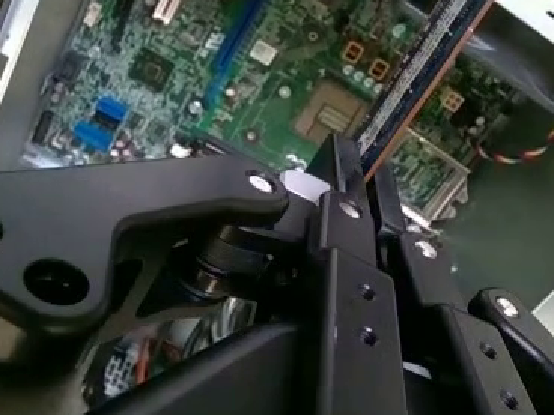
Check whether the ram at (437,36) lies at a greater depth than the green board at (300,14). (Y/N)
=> N
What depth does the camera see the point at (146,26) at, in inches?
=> 13.9 inches
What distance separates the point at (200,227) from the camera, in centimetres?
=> 9.7 centimetres
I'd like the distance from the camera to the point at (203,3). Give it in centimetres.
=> 34.5 centimetres
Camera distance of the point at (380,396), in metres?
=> 0.072 metres
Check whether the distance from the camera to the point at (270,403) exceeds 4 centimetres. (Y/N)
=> Y
